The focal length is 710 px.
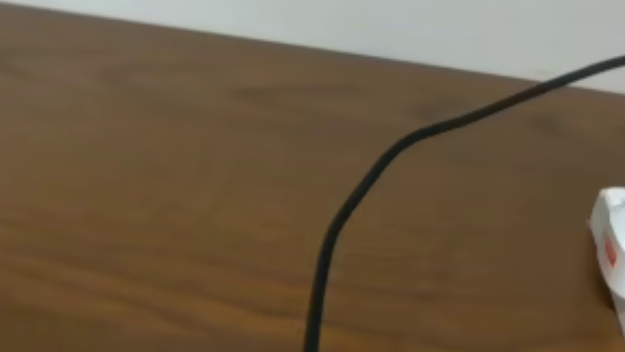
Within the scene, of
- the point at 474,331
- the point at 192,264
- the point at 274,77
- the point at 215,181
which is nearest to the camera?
the point at 474,331

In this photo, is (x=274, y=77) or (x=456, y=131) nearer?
(x=456, y=131)

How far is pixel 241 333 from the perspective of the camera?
1.071ft

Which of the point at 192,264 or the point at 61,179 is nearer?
the point at 192,264

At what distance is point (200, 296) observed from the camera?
1.136ft

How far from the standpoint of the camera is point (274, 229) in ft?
1.285

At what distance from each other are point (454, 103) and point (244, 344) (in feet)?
0.942

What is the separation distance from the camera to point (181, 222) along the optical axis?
39.3cm

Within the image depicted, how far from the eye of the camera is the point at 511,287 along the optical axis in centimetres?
35.9

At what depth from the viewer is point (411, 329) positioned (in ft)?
1.092

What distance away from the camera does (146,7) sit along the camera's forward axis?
616 millimetres

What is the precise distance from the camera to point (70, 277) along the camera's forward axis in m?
0.353

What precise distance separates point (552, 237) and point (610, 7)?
253 mm

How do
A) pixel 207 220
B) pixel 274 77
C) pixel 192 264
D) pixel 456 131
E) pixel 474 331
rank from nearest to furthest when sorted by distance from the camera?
pixel 474 331
pixel 192 264
pixel 207 220
pixel 456 131
pixel 274 77

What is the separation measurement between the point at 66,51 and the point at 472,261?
0.366 meters

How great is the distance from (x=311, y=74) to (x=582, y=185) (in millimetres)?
227

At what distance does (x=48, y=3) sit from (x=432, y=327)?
18.24 inches

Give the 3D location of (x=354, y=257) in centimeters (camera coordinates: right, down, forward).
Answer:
(2.3, 4.3, 37.5)

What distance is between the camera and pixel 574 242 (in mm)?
394

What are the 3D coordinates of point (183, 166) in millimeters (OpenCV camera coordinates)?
(-77, -6, 440)

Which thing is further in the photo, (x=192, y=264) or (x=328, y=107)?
(x=328, y=107)

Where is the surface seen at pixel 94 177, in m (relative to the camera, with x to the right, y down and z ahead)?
(-0.125, 0.001, 0.426)

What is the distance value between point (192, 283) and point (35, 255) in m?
0.080
